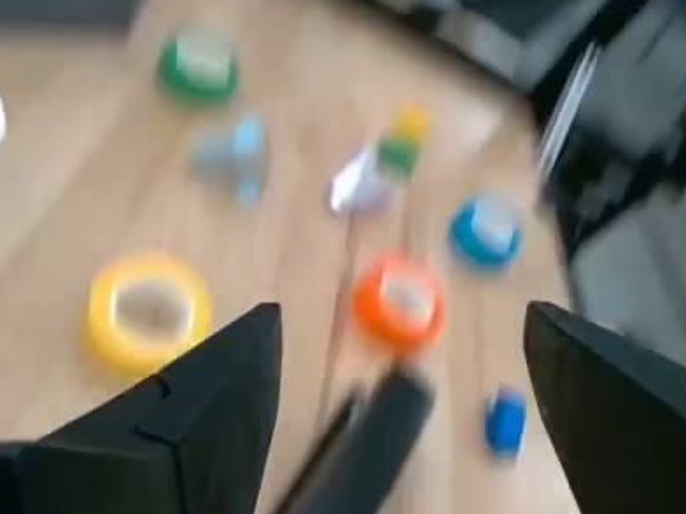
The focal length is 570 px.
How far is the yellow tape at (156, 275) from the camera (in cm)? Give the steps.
Physical span: about 6.2 cm
Edge pixels: (93, 344), (194, 276)
Span in pixels = sqrt((194 - 93)^2 + (344 - 276)^2) = 122 px
Depth = focal length * physical span / span in pixels = 570 * 6.2 / 122 = 29.0 cm
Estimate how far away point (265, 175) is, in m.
0.420
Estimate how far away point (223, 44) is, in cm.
51.3
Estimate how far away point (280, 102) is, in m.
0.500
